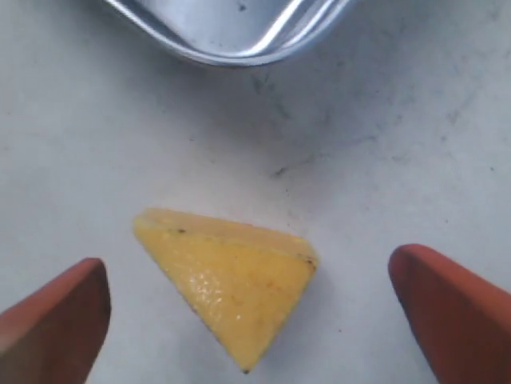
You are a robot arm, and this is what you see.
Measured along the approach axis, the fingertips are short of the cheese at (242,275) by 1 cm.
